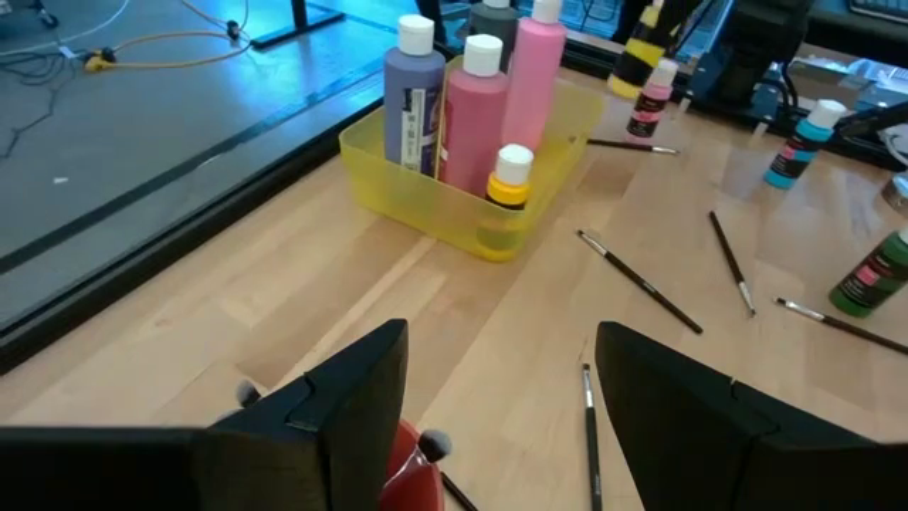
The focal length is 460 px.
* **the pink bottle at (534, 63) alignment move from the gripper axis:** 6.4 centimeters to the right; 8.4 centimeters up
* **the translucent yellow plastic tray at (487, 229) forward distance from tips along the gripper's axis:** 26.9 centimeters
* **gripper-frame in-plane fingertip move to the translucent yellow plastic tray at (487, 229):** 1.3 centimeters to the right; 5.0 centimeters down
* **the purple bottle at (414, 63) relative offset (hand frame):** 4.5 centimeters to the left; 7.8 centimeters up; 29.0 centimeters forward
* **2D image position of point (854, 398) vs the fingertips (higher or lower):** lower
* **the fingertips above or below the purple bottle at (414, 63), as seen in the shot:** below
